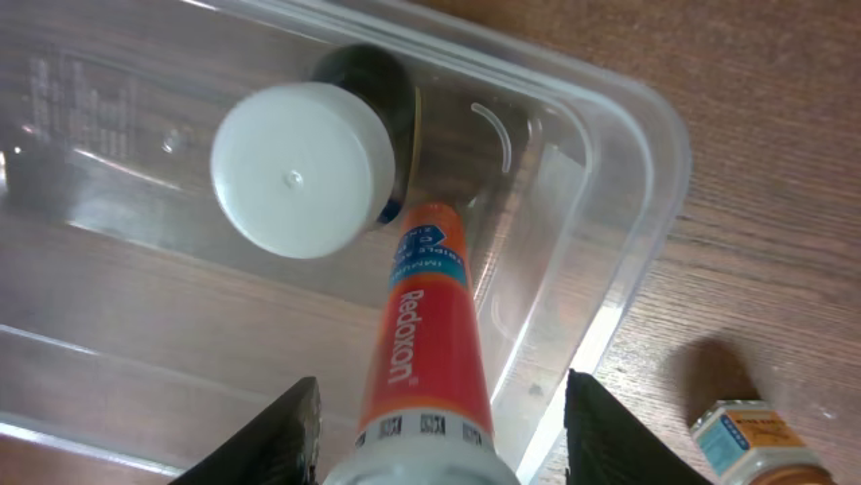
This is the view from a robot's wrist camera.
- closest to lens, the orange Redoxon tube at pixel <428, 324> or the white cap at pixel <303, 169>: white cap
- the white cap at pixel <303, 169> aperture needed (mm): 32
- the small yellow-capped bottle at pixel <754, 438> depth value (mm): 197
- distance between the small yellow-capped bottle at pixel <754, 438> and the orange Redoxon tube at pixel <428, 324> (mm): 192
